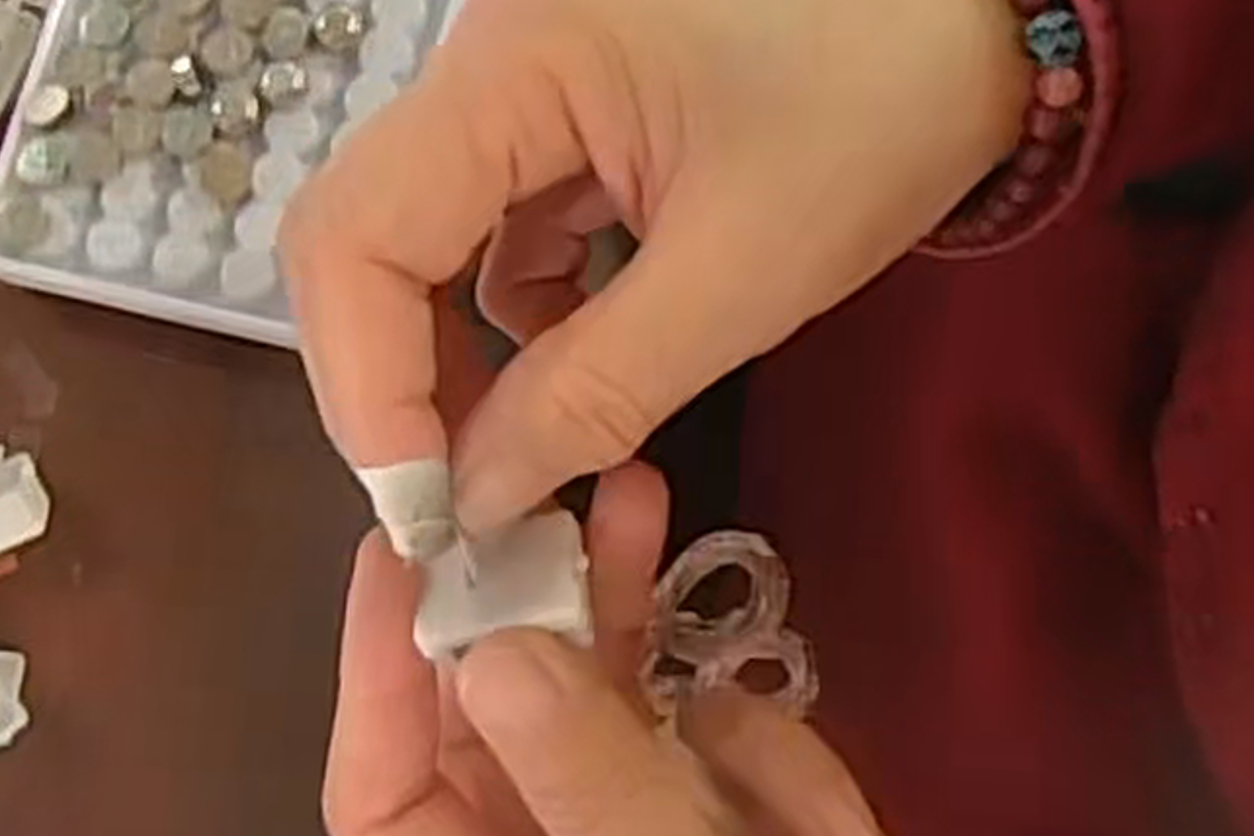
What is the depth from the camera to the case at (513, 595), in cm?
23.4
